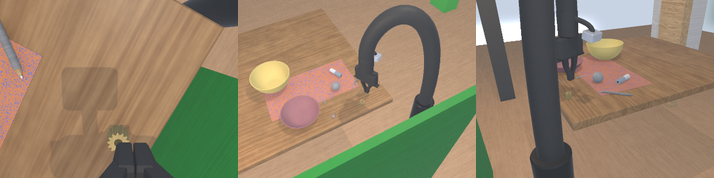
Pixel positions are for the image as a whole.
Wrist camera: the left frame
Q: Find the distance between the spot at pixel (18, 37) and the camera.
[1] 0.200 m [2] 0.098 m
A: [1]
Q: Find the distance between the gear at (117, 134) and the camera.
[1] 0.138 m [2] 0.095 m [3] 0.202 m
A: [3]
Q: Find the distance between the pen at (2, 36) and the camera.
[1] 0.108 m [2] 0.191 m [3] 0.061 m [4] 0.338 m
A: [2]
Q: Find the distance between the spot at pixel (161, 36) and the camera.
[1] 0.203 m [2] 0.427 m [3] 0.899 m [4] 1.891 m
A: [1]
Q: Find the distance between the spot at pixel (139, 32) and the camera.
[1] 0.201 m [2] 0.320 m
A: [1]
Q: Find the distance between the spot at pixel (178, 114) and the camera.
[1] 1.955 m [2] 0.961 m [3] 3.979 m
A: [2]
